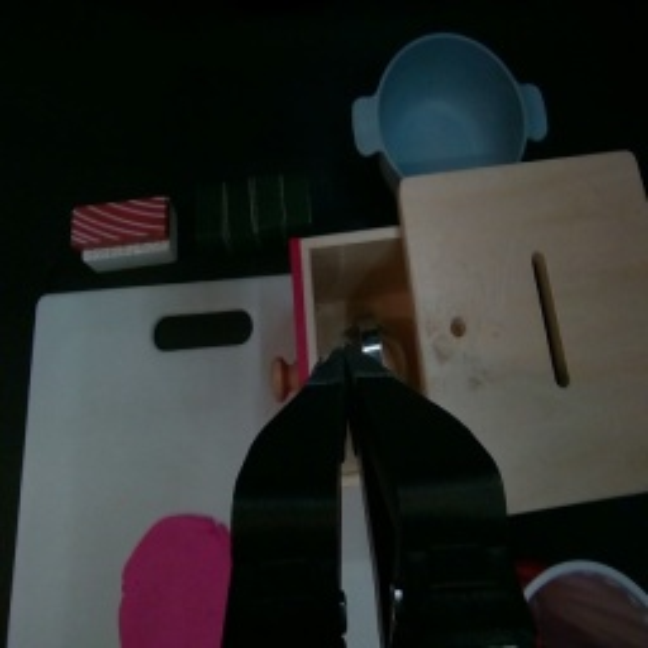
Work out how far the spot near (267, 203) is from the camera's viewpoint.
34.4 centimeters.

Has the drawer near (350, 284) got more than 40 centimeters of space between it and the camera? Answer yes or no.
No.

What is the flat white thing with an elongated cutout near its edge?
A cutting board

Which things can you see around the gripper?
Wooden box, bowl, cutting board, striped block, pink piece

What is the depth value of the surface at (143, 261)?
35.8 centimeters.

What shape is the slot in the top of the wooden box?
It is a long, narrow slit with rounded ends.

